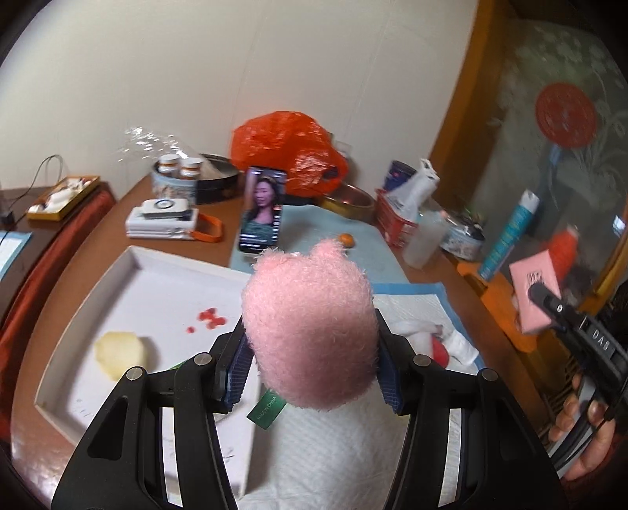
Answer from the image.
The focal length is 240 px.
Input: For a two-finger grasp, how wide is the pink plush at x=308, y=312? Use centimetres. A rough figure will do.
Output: roughly 5 centimetres
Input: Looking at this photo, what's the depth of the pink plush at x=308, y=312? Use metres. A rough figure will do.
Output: Somewhere near 0.08 metres.
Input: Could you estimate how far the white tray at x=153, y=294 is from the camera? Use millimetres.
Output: The white tray at x=153, y=294 sits about 309 millimetres away.
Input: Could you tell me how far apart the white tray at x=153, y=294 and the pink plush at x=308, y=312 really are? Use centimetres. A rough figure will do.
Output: Straight line: 33 centimetres.
